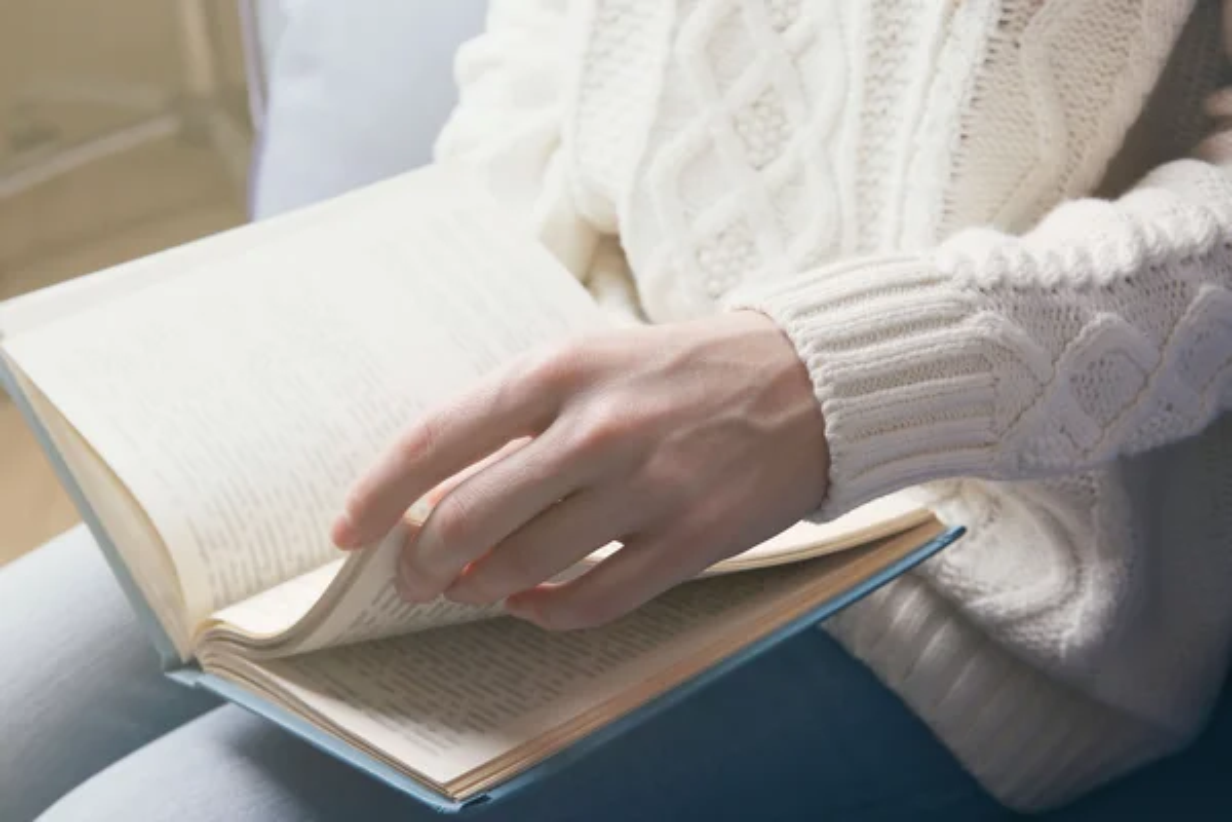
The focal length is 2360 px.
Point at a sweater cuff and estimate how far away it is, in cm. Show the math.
Position in the image: (888, 372)
Edges: (826, 268), (951, 475)
Size in pixels = √((951 - 826)² + (475 - 268)²) = 242 px
True size ≈ 7.8 cm
Depth = focal length × true size / size in pixels = 2360 × 7.8 / 242 = 76.1 cm
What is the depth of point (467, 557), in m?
0.714
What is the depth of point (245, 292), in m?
0.853
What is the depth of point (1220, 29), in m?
0.860
